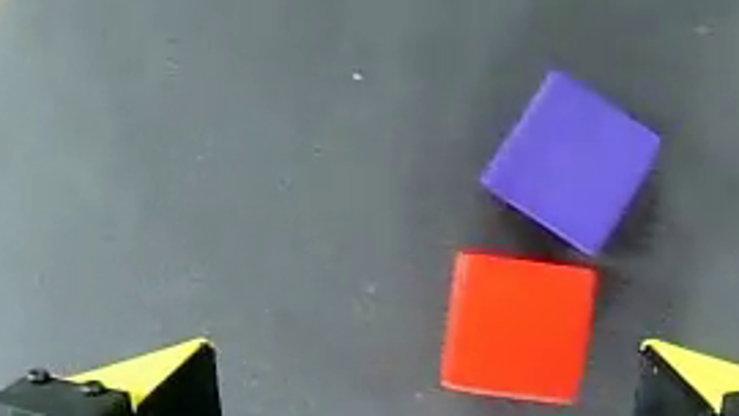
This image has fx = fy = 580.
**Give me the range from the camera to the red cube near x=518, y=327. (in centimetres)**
11.6 centimetres

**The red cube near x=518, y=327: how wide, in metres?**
0.030 metres

